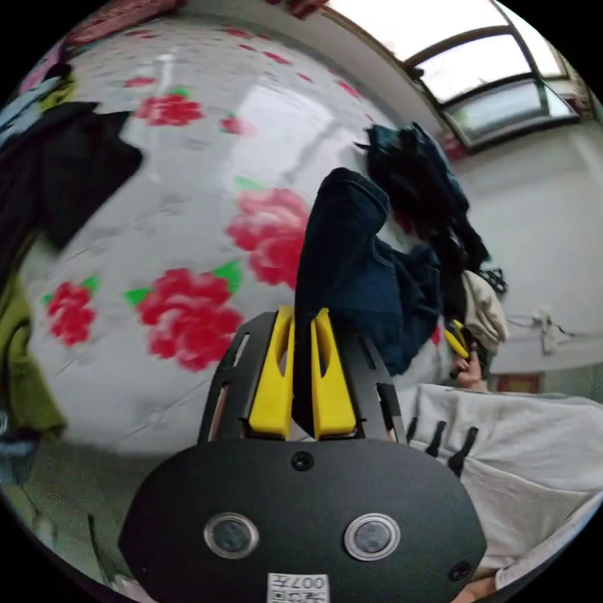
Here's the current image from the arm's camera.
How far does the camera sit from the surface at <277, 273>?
Somewhere near 282 mm.
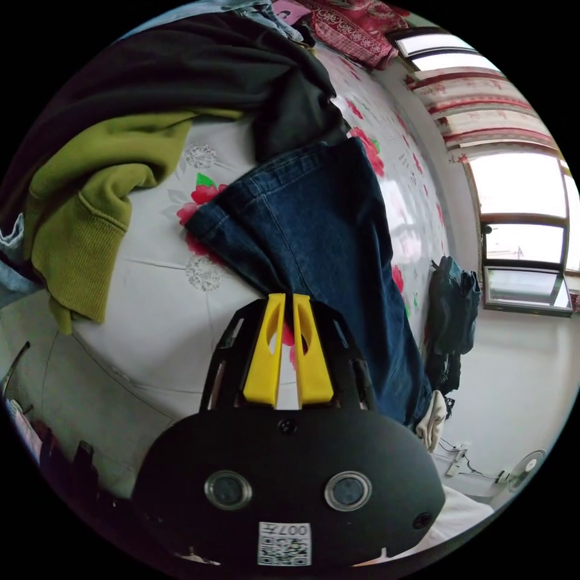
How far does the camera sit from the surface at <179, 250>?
Somewhere near 117 mm.
